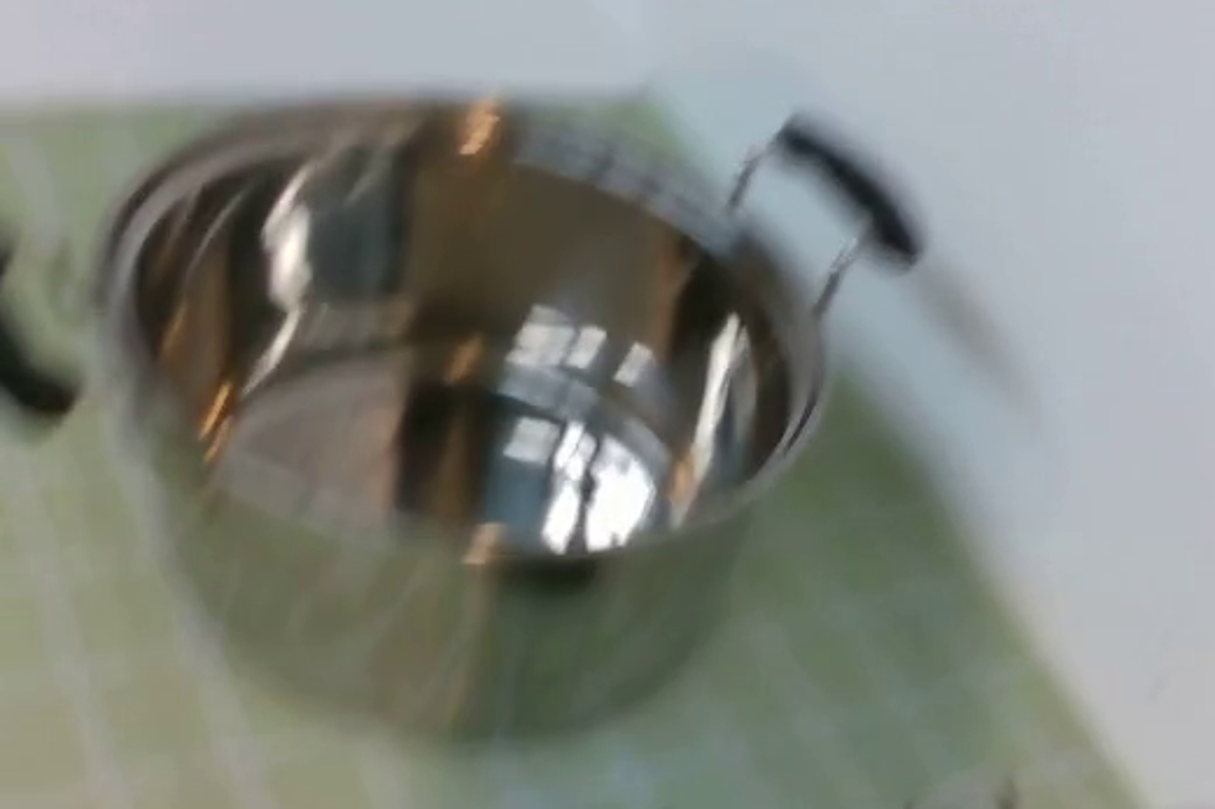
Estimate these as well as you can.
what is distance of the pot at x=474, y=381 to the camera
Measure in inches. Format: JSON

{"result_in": 23.7}

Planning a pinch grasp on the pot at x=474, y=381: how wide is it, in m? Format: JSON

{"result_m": 0.210}

